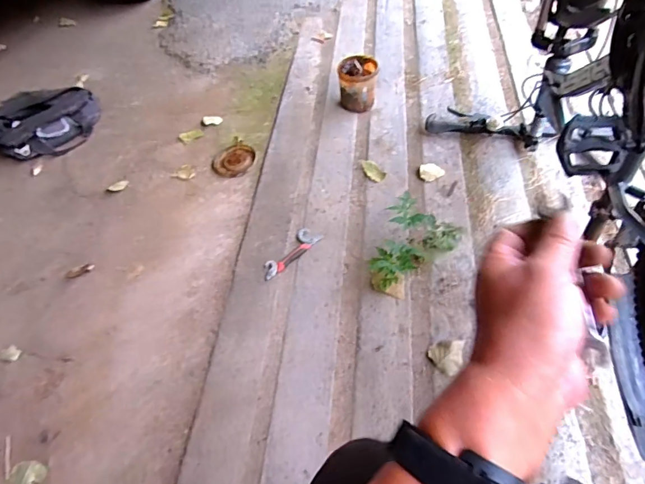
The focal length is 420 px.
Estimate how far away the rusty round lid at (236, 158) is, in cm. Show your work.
Edges: (212, 160), (254, 160)
Real span across the view ≈ 13.1 cm
Apparent span = 254 - 212 = 42 px
Distance = focal length · real span / apparent span = 420 · 13.1 / 42 = 131.0 cm
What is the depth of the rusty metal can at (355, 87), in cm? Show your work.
Edges: (357, 54), (357, 113)
Real span across the view ≈ 18.8 cm
Apparent span = 113 - 54 = 59 px
Distance = focal length · real span / apparent span = 420 · 18.8 / 59 = 133.8 cm
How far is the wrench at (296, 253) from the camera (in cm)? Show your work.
Edges: (265, 281), (320, 234)
Real span across the view ≈ 17.9 cm
Apparent span = √((320 - 265)² + (281 - 234)²) = 72 px
Distance = focal length · real span / apparent span = 420 · 17.9 / 72 = 104.4 cm
